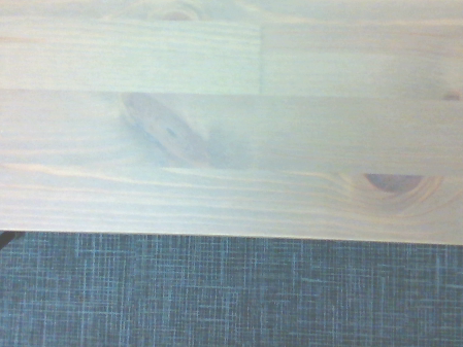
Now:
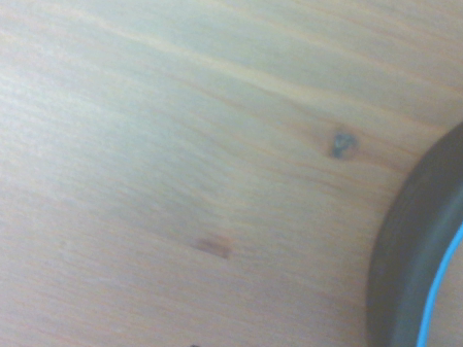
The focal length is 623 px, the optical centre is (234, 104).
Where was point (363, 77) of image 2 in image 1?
out of view
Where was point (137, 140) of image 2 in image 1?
[405, 63]
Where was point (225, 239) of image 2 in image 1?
[455, 92]
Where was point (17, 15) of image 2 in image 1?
[343, 30]
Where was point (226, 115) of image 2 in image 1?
[437, 41]
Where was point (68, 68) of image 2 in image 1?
[368, 44]
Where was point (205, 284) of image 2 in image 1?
[454, 113]
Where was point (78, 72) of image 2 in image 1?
[373, 44]
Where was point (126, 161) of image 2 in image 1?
[403, 73]
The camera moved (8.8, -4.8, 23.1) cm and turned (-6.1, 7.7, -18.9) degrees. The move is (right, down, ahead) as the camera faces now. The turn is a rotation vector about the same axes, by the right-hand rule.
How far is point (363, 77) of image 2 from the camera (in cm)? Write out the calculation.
Match in image 1: out of view, so can't triangulate
Depth by eye ≈ 16.6 cm
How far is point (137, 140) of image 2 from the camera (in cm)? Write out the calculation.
Match in image 1: (405, 63)
Lens distortion: small
With the camera's turn undone = (405, 63) rotated by (6.1, -7.7, 18.9) degrees = (335, 42)
Shift in x = 335 - 137 = 198 px
Pixels from centre = 335 - 234 = 101 px
Depth = (focal length × move right - pixels from centre × move ahead) / shift = (623 × 8.8 - 101 × 23.1) / 198 = (5482.4 - 2333.1) / 198 = 3149.3 / 198 = 15.9 cm
